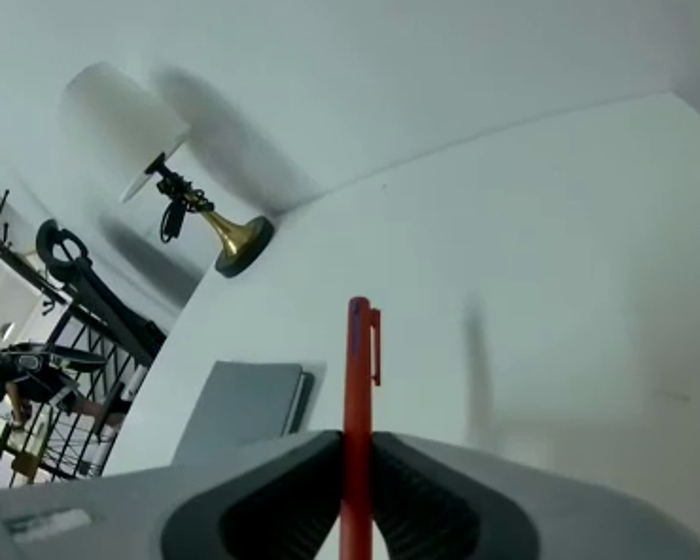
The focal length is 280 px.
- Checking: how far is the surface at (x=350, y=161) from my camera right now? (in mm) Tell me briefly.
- The surface at (x=350, y=161) has a depth from the camera of 419 mm.
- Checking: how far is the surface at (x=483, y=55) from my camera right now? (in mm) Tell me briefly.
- The surface at (x=483, y=55) has a depth from the camera of 251 mm.
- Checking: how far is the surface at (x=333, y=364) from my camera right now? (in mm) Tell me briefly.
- The surface at (x=333, y=364) has a depth from the camera of 234 mm.
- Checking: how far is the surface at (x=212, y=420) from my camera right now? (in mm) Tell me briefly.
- The surface at (x=212, y=420) has a depth from the camera of 247 mm.
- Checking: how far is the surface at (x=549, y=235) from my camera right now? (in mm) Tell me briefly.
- The surface at (x=549, y=235) has a depth from the camera of 190 mm.
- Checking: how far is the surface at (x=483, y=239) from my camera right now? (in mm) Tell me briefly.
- The surface at (x=483, y=239) has a depth from the camera of 226 mm.
